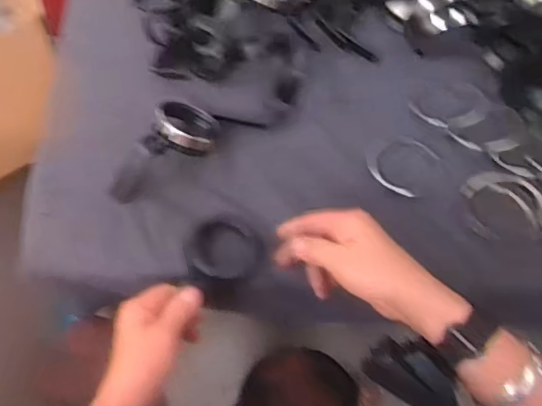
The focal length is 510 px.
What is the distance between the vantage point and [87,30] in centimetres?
59.7

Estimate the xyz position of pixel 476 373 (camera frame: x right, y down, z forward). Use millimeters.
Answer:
(142, 124, 411)

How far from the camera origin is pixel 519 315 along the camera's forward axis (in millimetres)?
582

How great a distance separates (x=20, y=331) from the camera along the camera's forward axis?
93.4 centimetres

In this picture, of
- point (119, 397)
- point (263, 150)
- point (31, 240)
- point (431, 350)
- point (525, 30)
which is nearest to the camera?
point (119, 397)

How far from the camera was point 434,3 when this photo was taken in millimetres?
640

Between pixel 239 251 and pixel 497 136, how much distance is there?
304mm

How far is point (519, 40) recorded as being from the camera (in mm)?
653

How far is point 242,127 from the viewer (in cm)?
56.5

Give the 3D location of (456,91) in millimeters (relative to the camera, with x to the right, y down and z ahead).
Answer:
(200, -126, 638)

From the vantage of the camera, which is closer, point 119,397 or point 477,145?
point 119,397

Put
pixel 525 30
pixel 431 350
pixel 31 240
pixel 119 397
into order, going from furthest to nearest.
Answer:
pixel 525 30, pixel 31 240, pixel 431 350, pixel 119 397

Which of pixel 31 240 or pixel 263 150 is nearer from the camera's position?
pixel 31 240

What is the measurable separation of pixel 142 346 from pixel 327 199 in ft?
0.839

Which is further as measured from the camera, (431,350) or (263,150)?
(263,150)

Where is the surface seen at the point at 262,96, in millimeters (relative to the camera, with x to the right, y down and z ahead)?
(-14, -123, 604)

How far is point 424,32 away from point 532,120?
0.149 metres

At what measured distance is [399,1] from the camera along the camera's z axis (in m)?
0.657

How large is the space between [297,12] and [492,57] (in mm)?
227

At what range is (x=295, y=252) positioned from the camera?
1.527 ft

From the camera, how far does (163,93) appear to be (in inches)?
23.51

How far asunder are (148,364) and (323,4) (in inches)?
18.90

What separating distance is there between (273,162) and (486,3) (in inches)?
12.82
